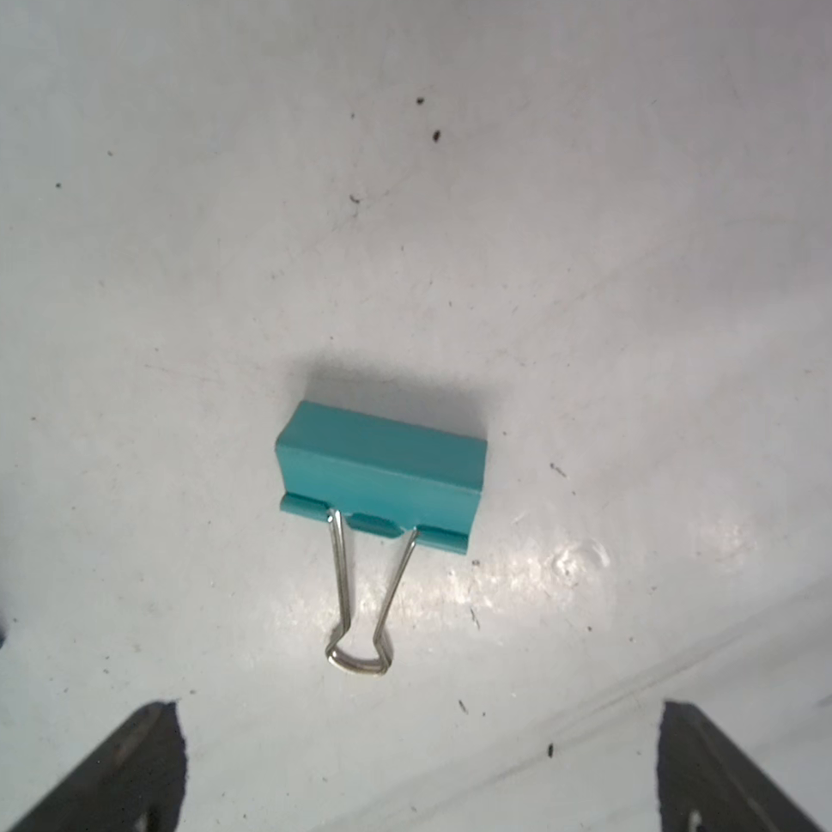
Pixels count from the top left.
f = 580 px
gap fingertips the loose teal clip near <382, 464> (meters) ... 0.059
